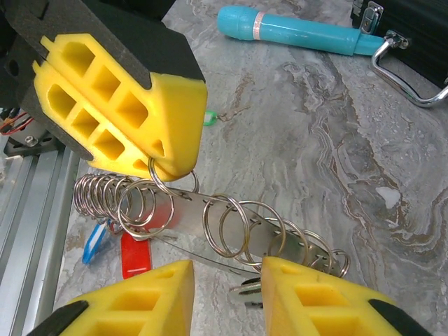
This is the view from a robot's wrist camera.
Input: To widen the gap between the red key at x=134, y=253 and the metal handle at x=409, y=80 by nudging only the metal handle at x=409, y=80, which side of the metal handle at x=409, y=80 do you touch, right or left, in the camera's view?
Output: left
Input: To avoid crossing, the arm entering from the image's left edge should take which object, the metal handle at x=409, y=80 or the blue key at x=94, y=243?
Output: the blue key
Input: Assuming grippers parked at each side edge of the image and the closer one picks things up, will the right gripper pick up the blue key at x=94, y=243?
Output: no
